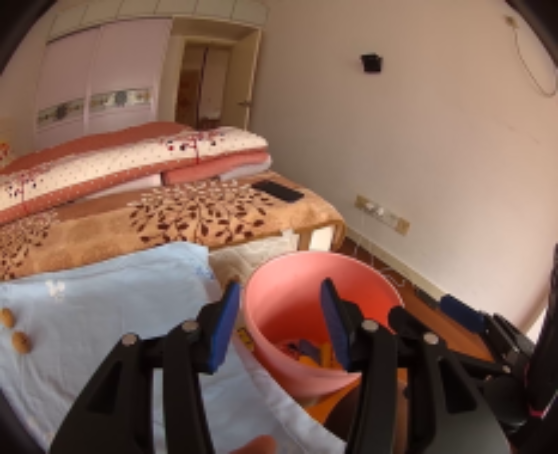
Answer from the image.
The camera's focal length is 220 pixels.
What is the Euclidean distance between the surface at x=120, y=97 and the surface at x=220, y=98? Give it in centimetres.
~180.3 centimeters.
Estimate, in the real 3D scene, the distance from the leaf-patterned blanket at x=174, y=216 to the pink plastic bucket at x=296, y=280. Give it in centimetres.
~29.6 centimeters.
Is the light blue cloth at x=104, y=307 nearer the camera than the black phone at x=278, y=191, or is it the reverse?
The light blue cloth.
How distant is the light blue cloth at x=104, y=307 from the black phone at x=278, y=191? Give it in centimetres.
~52.2 centimeters.
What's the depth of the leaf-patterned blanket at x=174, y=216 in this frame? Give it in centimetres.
~43.9 centimeters.
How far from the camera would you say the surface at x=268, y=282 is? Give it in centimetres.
~33.0 centimeters.
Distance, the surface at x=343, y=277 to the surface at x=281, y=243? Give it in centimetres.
~24.0 centimeters.
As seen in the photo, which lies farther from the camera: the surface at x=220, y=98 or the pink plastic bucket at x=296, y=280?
The surface at x=220, y=98.
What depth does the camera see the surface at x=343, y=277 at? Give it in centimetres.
~36.0 centimeters.
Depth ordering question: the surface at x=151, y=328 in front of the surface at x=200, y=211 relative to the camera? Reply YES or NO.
YES.
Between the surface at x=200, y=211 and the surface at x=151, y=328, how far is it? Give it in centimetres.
~30.5 centimeters.
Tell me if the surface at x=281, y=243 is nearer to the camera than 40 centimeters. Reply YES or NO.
NO.
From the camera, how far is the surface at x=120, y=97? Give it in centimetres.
~152.0 centimeters.
